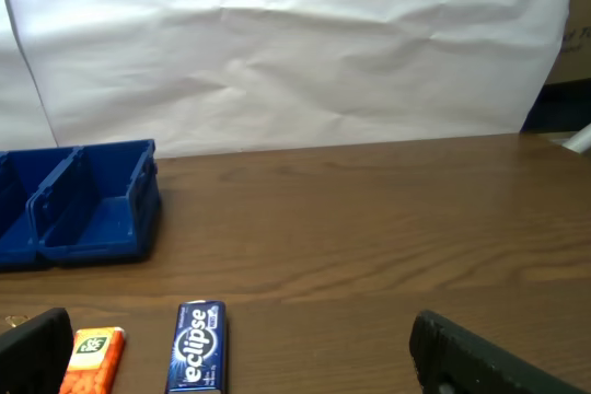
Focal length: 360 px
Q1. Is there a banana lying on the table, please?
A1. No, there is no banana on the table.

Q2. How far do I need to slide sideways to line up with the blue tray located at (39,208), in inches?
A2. 8 inches left.

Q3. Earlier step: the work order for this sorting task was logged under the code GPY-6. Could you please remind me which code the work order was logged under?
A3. It was GPY-6.

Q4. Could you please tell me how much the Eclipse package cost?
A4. I'm sorry, but I can't tell its price from the photo.

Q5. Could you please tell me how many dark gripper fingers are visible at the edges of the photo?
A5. There are two dark gripper fingers visible.

